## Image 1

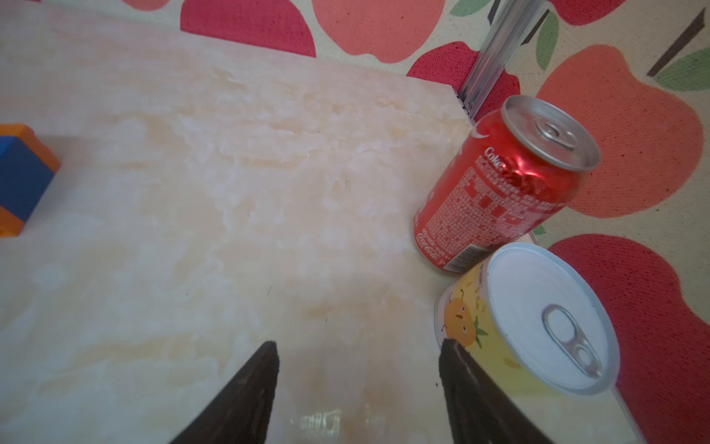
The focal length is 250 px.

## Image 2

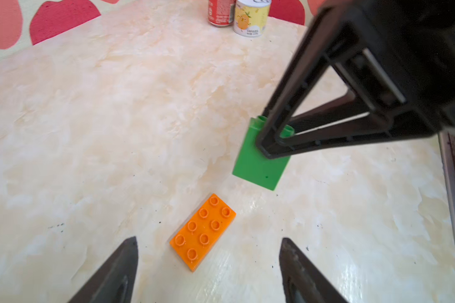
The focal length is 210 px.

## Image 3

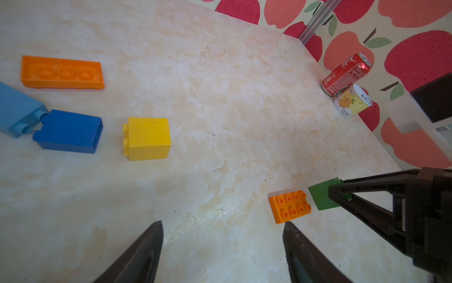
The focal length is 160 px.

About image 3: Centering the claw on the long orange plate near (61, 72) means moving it 175 millimeters to the left and 71 millimeters up.
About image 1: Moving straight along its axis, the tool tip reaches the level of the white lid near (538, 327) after 32 millimeters.
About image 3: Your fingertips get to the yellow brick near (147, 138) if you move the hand 75 millimeters to the left, 17 millimeters up and 78 millimeters forward.
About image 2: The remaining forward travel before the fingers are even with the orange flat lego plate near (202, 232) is 76 millimeters.
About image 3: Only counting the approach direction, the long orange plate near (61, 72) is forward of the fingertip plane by 120 millimeters.
